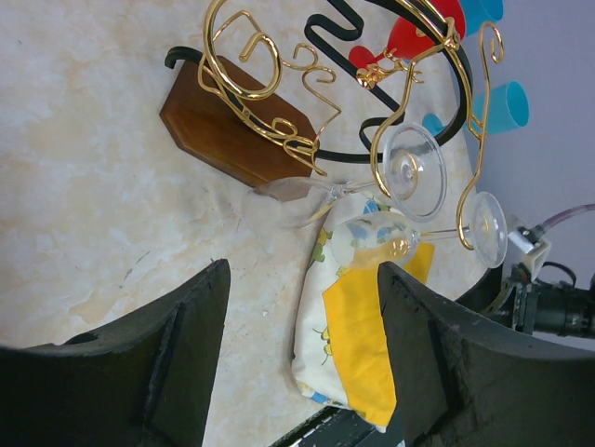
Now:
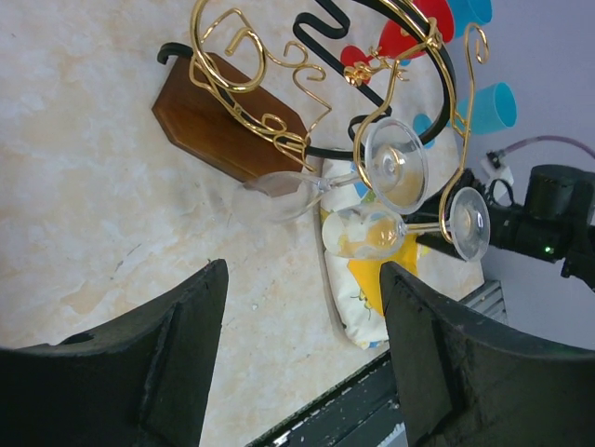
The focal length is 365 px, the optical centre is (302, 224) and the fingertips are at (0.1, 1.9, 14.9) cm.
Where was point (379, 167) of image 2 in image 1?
[397, 173]
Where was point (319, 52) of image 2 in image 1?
[330, 54]
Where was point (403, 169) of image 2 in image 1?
[421, 175]
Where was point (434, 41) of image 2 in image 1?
[452, 42]
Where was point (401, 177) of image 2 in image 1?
[418, 184]
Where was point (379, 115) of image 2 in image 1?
[396, 120]
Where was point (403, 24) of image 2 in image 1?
[420, 24]
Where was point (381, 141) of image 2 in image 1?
[399, 146]
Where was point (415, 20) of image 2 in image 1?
[431, 20]
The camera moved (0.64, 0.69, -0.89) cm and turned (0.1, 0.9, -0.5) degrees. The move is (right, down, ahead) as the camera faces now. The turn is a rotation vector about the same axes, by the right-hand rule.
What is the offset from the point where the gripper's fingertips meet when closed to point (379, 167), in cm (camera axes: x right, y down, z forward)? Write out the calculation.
Match in image 1: (397, 173)
Lens distortion: small
Without the rotation = (397, 173) rotated by (-0.1, -0.9, 0.5) degrees = (391, 175)
Shift in x = 391 - 379 = 12 px
Pixels from centre = 391 - 302 = 89 px
Depth = (focal length * move right - pixels from centre * move ahead) / shift = (365 * 0.64 - 89 * (-0.89)) / 12 = (233.6 - (-79.21)) / 12 = 312.81 / 12 = 26.1 cm
Right of the camera = (x - centre x) * depth / focal length = (379 - 302) * 26.1 / 365 = 5.5 cm
Down from the camera = (y - centre y) * depth / focal length = (167 - 224) * 26.1 / 365 = -4.1 cm
From the fingertips = (right, down, depth) - fingertips = (5.5, -4.1, 26.1) - (0.1, 1.9, 14.9) = (5.4, -6.0, 11.2) cm
Between the fingers? no
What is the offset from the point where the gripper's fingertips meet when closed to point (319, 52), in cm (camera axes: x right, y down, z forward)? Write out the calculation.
Match in image 1: (330, 54)
Lens distortion: small
Without the rotation = (330, 54) rotated by (-0.1, -0.9, 0.5) degrees = (326, 55)
Shift in x = 326 - 319 = 7 px, too small to triangulate
Estimated depth: about 31.8 cm
Right of the camera = (x - centre x) * depth / focal length = (319 - 302) * 31.8 / 365 = 1.5 cm
Down from the camera = (y - centre y) * depth / focal length = (52 - 224) * 31.8 / 365 = -15.0 cm
From the fingertips = (right, down, depth) - fingertips = (1.5, -15.0, 31.8) - (0.1, 1.9, 14.9) = (1.4, -16.9, 16.9) cm
Between the fingers? no
